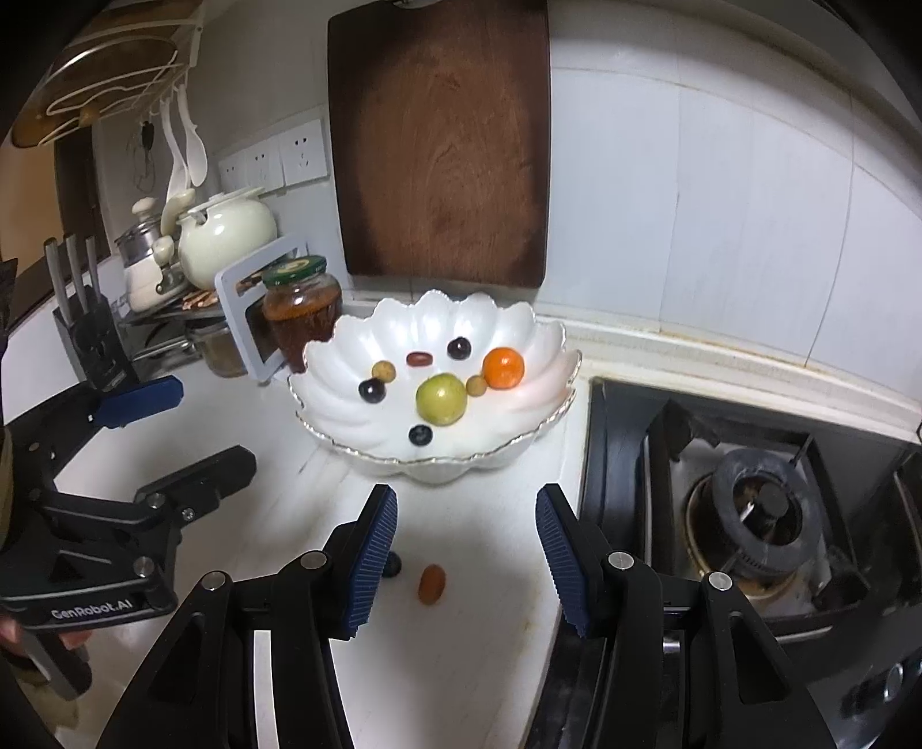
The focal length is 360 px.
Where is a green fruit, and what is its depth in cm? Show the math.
Location: (442, 398)
Edges: (415, 399), (467, 399)
Size in the image = 467 - 415 = 52 px
Physical size ≈ 4.8 cm
Depth = focal length × physical size / size in the image = 360 × 4.8 / 52 = 33.2 cm
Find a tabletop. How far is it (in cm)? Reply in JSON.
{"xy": [461, 662], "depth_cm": 18.3}
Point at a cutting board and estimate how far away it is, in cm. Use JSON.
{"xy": [437, 144], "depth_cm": 31.9}
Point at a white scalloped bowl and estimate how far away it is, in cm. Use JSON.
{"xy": [345, 426], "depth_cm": 33.9}
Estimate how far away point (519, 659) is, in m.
0.18
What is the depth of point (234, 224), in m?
0.36
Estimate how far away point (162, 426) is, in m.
0.38
